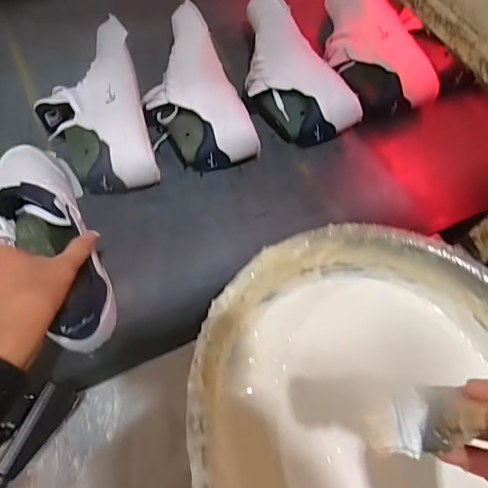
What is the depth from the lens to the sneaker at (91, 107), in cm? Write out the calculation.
Edges: (109, 15), (149, 185)
True span parallel to the image plane ~ 24.6 cm
Span in pixels = sqrt((149 - 109)**2 + (185 - 15)**2) = 175 px
Focal length ~ 420 px
Depth = focal length * true span / span in pixels = 420 * 24.6 / 175 = 59.0 cm
